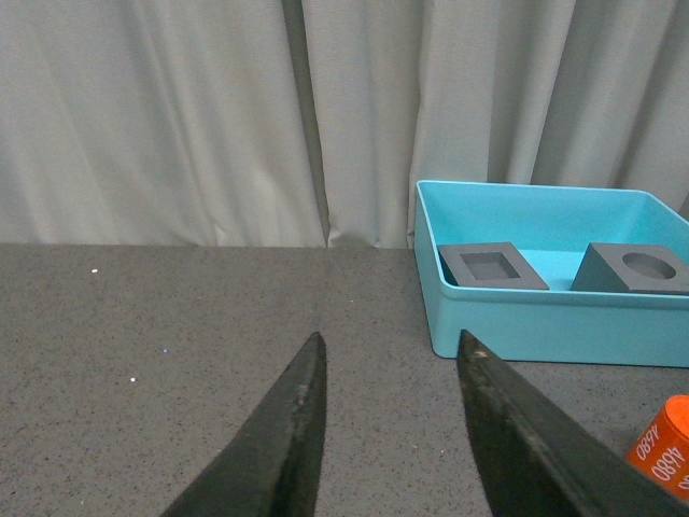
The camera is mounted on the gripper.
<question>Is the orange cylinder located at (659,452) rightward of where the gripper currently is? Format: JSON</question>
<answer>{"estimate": true}</answer>
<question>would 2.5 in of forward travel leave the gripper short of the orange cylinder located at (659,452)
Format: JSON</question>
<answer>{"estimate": true}</answer>
